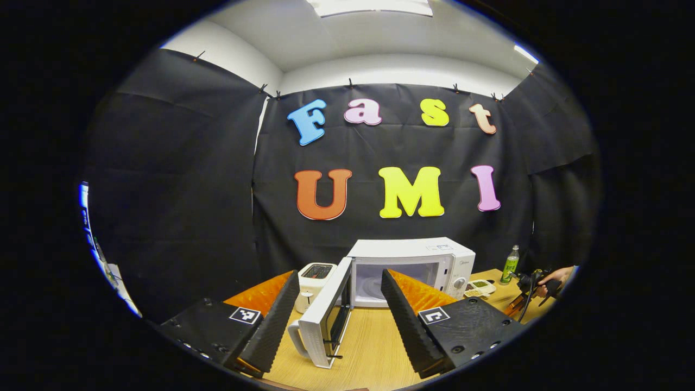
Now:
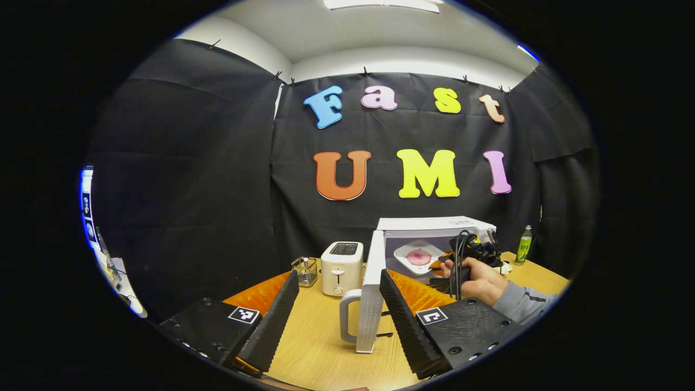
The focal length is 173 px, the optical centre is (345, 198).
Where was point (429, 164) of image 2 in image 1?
[412, 182]
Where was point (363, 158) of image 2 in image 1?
[344, 177]
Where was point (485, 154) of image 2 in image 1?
[473, 169]
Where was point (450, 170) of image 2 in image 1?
[435, 188]
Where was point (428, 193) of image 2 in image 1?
[410, 213]
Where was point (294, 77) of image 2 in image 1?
[280, 90]
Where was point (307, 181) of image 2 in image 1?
[288, 199]
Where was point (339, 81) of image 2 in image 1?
[323, 94]
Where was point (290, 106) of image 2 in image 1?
[274, 121]
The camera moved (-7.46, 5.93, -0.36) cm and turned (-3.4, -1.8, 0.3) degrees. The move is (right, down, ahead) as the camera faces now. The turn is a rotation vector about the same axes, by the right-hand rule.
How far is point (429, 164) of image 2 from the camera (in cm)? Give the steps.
Same point in image 1: (412, 182)
Lens distortion: too large to triangulate
Estimated depth ≈ 82.4 cm
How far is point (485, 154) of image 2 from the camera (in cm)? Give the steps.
Same point in image 1: (473, 169)
Lens distortion: too large to triangulate
Estimated depth ≈ 73.1 cm
